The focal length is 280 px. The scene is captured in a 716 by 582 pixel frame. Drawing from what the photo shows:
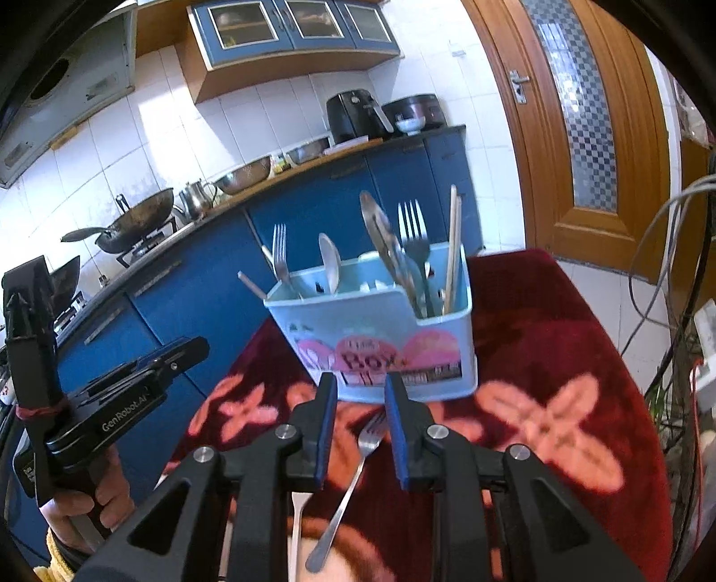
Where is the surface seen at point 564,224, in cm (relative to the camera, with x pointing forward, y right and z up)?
(108.8, 105.3, 44.9)

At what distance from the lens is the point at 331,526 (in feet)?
0.59

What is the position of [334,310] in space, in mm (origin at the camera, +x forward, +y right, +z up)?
(231, -21, 2)

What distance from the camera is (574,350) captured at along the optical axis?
240mm

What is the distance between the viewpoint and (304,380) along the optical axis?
35.4cm

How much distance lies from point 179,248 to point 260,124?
856 mm

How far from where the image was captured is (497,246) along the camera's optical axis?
150.6cm

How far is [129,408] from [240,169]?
0.83 meters

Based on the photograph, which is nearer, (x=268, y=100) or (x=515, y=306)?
(x=515, y=306)

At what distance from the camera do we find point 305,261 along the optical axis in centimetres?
80.7

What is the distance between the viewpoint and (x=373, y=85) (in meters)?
1.32

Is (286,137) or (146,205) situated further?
(286,137)

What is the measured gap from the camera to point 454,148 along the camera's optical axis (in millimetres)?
1184

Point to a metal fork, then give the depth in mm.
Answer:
(354, 479), 214 mm

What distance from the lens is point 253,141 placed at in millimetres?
1026

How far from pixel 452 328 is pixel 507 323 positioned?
0.487 feet

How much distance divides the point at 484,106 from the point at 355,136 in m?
0.71

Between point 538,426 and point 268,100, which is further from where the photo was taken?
point 268,100
